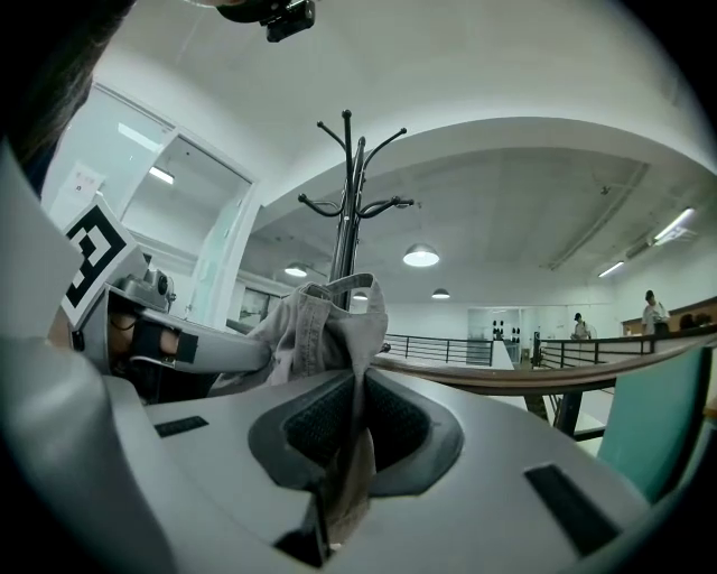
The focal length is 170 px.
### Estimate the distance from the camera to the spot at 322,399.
About 2.9 in

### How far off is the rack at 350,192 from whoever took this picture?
About 15.6 in

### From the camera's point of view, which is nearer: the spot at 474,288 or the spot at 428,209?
The spot at 428,209

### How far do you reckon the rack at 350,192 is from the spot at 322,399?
About 17.3 in

